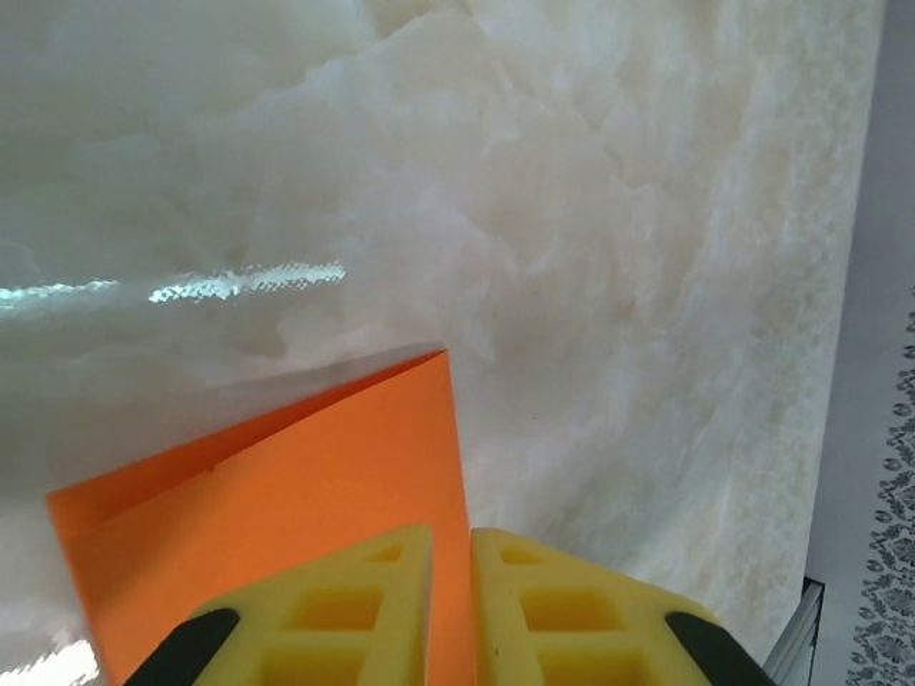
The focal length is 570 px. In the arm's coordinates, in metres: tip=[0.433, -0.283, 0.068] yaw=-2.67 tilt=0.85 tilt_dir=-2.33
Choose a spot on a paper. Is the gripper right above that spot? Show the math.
Paper: at (285, 500)
Where the gripper would land: (296, 470)
Gap right in the image ≈ -0.003 m
Gap up in the image ≈ -0.006 m
Image right, in the arm's axes = (cos(yaw), sin(yaw)) = (cos(-2.67), sin(-2.67)) = (-0.891, -0.454)
Image up, in the arm's axes = (-sin(yaw), cos(yaw)) = (0.454, -0.891)
Move = gap right × image right + gap up × image up = -0.003 × (-0.891, -0.454) + (-0.006) × (0.454, -0.891) = (0.000, 0.007) m
Target = tip + move = (0.433, -0.283) + (0.000, 0.007) = (0.433, -0.276) m
Distance to move = √(0.000² + 0.007²) = 0.007 m
Lined up (within 0.02 m)? 0.007 < 0.02, so yes
